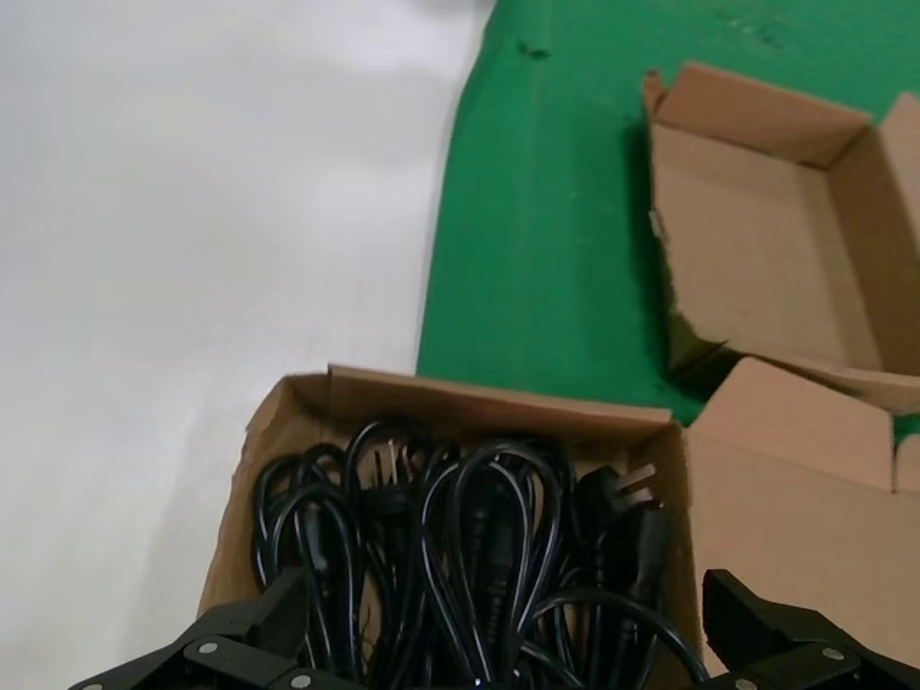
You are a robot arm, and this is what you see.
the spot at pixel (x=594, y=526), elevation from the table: 1.3 inches
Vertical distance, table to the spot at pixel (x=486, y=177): 0.0 inches
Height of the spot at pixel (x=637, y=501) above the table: 1.9 inches
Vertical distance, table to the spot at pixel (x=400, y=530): 1.1 inches
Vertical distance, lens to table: 12.0 inches
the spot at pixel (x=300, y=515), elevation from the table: 1.4 inches
